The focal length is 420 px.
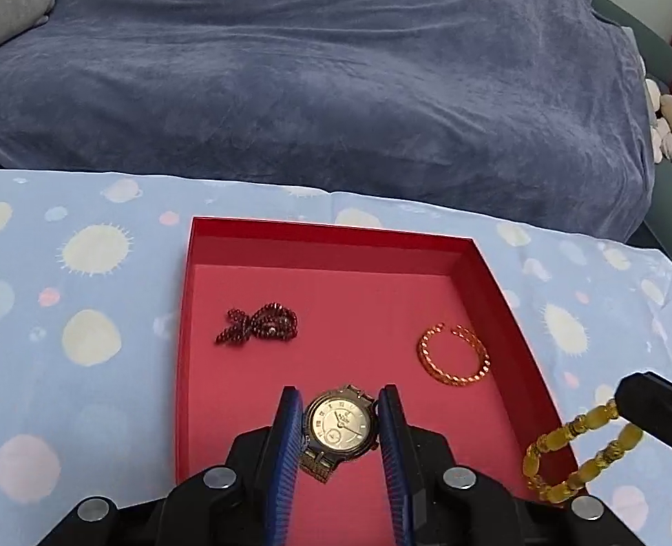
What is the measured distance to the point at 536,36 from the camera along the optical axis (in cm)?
108.5

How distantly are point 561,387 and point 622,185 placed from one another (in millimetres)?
972

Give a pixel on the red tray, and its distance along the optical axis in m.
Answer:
(331,246), 0.345 m

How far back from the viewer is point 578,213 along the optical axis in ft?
3.300

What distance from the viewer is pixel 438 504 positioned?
0.238 feet

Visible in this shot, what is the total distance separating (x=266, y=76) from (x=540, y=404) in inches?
29.47

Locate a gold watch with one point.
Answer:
(341, 425)

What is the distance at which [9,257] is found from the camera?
0.289m

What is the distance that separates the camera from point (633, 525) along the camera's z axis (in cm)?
24.2

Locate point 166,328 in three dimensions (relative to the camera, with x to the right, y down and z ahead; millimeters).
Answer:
(-122, 40, 287)

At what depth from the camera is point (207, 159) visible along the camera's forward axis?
782 millimetres

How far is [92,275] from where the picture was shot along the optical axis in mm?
301

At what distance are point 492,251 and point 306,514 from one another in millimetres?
341

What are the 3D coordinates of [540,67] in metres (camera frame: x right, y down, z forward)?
(0.624, -0.638, 1.086)

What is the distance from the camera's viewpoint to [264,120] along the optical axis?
765mm

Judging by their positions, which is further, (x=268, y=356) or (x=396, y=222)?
(x=396, y=222)

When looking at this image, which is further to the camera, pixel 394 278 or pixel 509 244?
pixel 509 244

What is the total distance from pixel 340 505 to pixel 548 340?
0.259 m

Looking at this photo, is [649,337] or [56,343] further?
[649,337]
